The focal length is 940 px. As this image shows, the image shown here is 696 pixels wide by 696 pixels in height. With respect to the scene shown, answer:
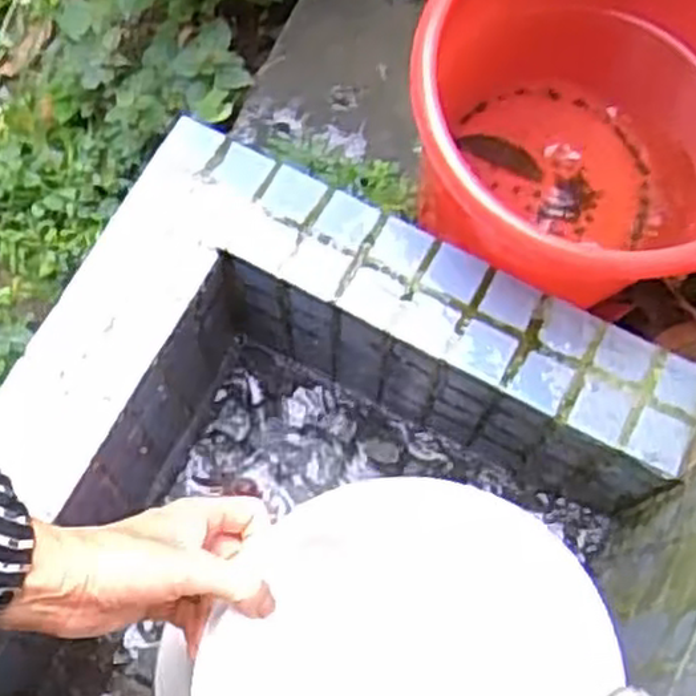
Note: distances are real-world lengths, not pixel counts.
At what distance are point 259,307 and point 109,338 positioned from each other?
0.562 feet

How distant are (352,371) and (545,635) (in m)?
0.431

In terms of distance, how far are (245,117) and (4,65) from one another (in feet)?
1.229

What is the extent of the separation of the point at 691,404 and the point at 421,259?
0.794ft

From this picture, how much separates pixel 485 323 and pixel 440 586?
0.290m

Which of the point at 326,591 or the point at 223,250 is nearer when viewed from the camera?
the point at 326,591

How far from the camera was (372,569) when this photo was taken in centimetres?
51.6

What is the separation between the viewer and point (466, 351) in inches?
29.71

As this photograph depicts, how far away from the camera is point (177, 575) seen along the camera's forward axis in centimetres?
42.8

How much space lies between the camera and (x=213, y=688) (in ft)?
1.533

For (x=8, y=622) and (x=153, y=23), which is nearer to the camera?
(x=8, y=622)

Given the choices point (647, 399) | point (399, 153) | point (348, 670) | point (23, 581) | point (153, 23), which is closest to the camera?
point (23, 581)

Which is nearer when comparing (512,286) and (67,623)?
(67,623)

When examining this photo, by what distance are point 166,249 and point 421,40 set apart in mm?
257

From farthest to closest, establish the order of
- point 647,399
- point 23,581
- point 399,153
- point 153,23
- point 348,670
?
point 153,23
point 399,153
point 647,399
point 348,670
point 23,581

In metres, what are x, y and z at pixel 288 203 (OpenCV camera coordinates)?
(-0.050, -0.120, 0.788)

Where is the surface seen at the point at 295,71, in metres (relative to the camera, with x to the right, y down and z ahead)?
(-0.056, -0.293, 1.014)

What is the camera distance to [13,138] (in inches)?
44.21

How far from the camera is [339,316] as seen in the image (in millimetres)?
784

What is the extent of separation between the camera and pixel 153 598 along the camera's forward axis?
43.2 centimetres

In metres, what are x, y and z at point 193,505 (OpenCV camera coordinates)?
(-0.080, 0.081, 0.478)

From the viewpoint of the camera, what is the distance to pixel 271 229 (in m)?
0.781

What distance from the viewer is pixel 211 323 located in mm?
840
